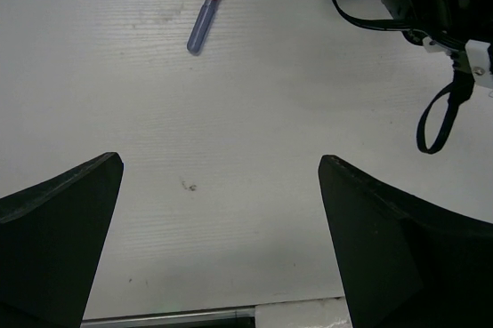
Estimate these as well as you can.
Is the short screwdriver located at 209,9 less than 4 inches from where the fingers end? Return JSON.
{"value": false}

